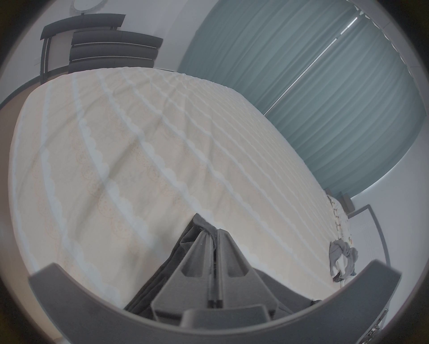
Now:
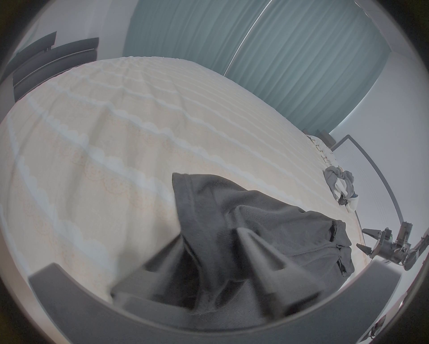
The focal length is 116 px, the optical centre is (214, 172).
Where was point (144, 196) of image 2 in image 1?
[141, 248]
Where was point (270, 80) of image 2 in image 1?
[307, 131]
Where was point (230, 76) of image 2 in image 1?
[271, 116]
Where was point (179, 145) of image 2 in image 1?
[189, 204]
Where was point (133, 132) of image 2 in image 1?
[151, 177]
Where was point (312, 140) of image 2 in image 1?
[331, 202]
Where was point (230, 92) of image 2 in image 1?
[264, 139]
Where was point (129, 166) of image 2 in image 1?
[137, 214]
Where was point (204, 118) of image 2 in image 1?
[225, 174]
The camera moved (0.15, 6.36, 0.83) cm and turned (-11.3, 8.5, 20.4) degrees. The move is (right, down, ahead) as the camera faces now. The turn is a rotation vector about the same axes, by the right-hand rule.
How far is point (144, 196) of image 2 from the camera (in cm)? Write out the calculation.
In image 1: (141, 248)
Lens distortion: too large to triangulate
Estimated depth: about 9.6 cm
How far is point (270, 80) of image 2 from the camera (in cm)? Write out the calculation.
In image 1: (307, 131)
Lens distortion: too large to triangulate
Estimated depth: about 106.8 cm
